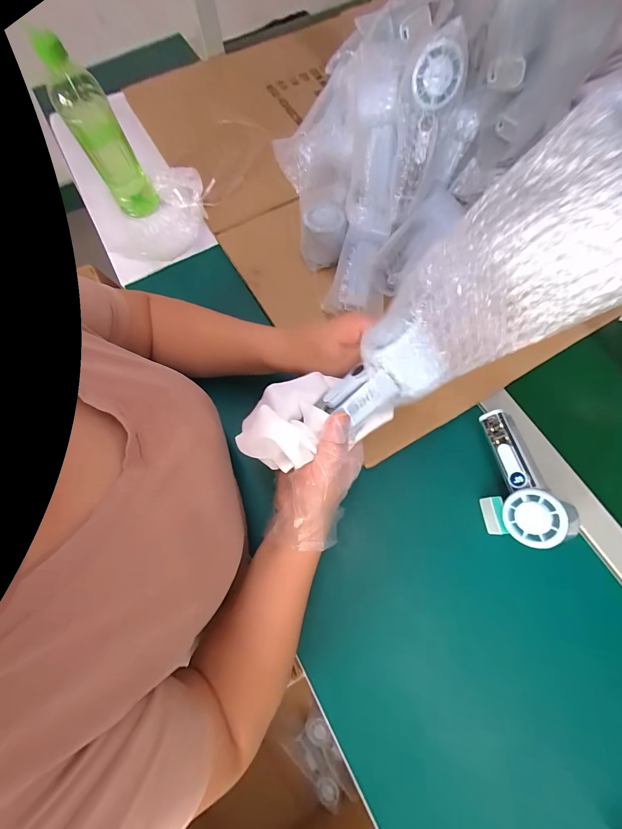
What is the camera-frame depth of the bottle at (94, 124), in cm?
48.2
